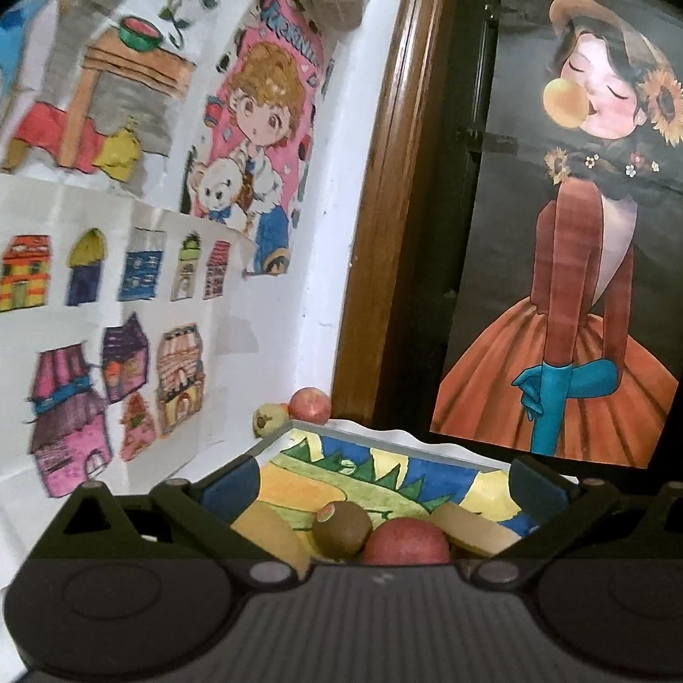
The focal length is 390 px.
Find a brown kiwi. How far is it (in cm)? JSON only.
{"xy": [341, 527], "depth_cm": 31.6}
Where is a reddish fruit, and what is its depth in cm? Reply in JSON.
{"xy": [405, 539], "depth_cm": 28.6}
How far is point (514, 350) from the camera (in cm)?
81.0
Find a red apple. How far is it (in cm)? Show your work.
Pixel: (309, 404)
Edge pixels: (290, 400), (331, 409)
Size in pixels = sqrt((331 - 290)^2 + (409 - 400)^2) = 42 px
Actual size: about 6.5 cm
Distance = focal length * actual size / size in pixels = 390 * 6.5 / 42 = 60.4 cm
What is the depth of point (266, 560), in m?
0.061
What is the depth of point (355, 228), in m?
0.599
